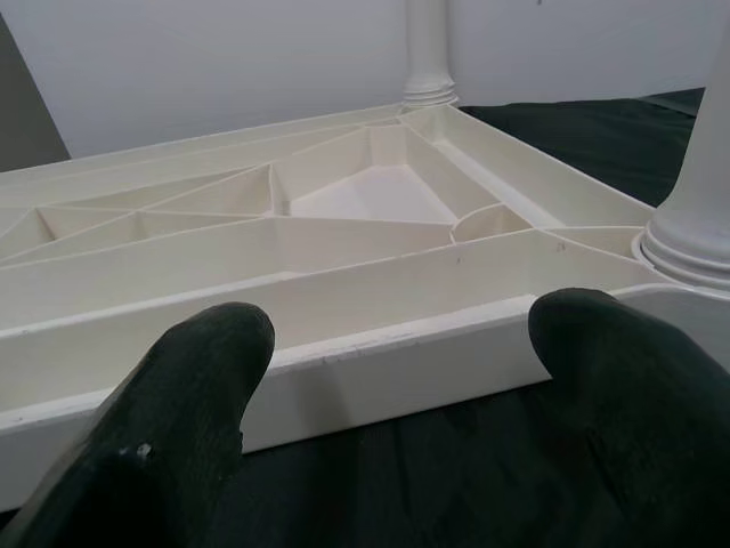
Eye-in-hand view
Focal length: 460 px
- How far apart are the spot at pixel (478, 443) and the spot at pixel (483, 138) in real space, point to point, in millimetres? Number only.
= 238
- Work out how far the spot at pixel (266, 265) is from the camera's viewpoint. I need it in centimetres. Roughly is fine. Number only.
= 22
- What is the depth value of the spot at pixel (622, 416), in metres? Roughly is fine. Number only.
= 0.07
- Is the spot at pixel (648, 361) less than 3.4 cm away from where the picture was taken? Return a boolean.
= false
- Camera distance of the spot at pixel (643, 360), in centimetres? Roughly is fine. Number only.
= 7
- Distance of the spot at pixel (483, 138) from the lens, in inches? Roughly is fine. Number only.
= 13
